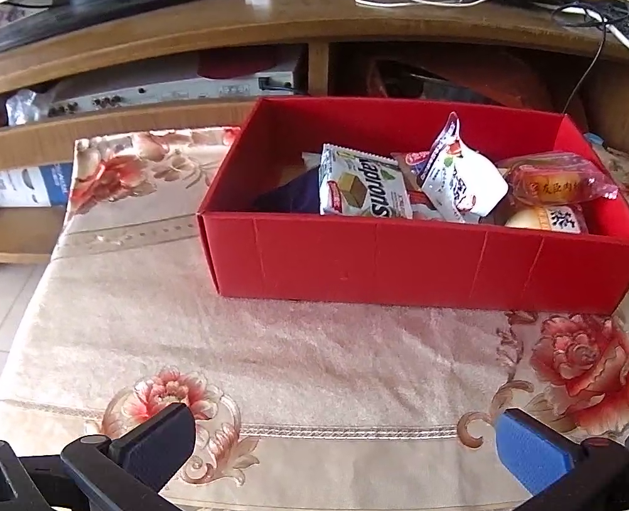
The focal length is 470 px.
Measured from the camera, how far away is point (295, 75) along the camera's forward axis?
0.475m

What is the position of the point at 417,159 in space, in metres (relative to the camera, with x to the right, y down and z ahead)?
(0.086, -0.082, 0.387)

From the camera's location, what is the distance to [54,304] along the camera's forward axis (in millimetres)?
315

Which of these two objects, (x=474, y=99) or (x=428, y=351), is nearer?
(x=428, y=351)

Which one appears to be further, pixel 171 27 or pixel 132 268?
pixel 171 27

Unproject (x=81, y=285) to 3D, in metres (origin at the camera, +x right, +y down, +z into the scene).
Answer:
(-0.178, 0.019, 0.328)

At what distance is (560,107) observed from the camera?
1.929 feet

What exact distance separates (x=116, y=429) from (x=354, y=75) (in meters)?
0.434

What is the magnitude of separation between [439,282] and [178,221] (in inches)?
8.62

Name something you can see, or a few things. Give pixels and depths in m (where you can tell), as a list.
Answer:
- yellow label [552, 220]
- white pouch [461, 182]: 0.308 m
- red box [423, 264]: 0.274 m
- clear-wrapped bun [558, 186]
- floral cloth [288, 358]: 0.275 m
- Loacker-style wafer pack [366, 189]: 0.298 m

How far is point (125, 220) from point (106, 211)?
0.030 meters

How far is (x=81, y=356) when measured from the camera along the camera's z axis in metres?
0.278

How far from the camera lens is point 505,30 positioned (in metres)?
0.404

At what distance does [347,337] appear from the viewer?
28.6cm

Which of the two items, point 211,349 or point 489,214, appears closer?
point 211,349

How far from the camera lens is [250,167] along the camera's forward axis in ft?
1.189

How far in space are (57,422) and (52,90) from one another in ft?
1.415

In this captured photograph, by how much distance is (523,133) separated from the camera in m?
0.391
